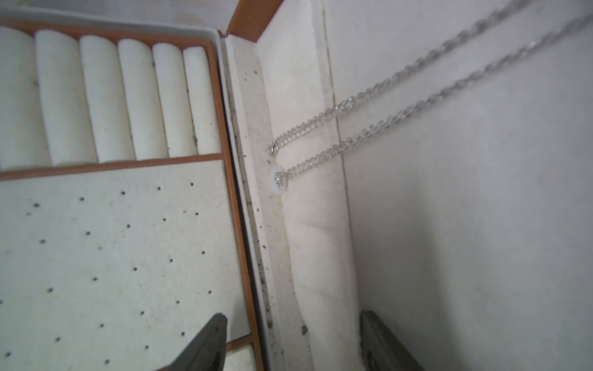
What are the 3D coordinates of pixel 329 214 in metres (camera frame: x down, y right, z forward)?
(0.008, 0.018, 0.101)

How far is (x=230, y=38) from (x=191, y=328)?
14.8 centimetres

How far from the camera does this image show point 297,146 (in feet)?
0.366

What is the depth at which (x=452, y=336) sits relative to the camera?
0.072m

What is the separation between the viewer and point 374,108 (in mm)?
84

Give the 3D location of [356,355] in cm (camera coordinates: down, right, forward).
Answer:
(6.7, 2.9, 9.5)

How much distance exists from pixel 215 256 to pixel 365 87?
104 millimetres

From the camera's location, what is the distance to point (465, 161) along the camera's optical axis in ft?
0.214

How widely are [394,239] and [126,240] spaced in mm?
121

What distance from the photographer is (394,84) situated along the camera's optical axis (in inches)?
3.05

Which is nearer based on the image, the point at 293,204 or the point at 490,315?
the point at 490,315

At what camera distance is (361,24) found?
0.277 feet

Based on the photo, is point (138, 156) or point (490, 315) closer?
point (490, 315)

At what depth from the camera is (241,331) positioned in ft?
0.363

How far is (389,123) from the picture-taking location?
0.261ft

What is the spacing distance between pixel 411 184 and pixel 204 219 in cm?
9.9

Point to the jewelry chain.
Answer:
(415, 108)
